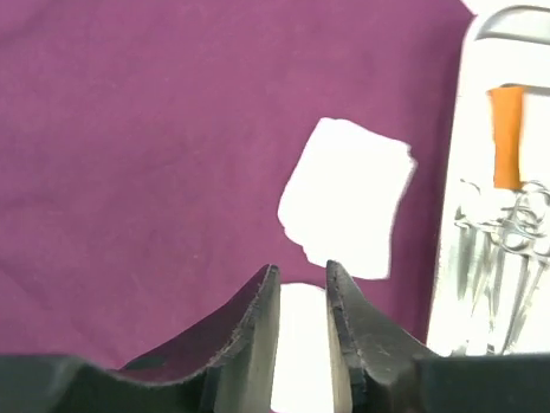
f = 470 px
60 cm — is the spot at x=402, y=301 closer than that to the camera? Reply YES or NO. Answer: YES
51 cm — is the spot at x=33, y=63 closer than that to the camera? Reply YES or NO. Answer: YES
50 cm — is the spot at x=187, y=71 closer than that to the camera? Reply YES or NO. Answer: YES
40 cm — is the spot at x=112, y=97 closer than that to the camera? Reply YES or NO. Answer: YES
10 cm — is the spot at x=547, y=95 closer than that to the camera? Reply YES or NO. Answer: NO
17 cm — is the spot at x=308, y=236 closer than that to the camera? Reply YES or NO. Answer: NO
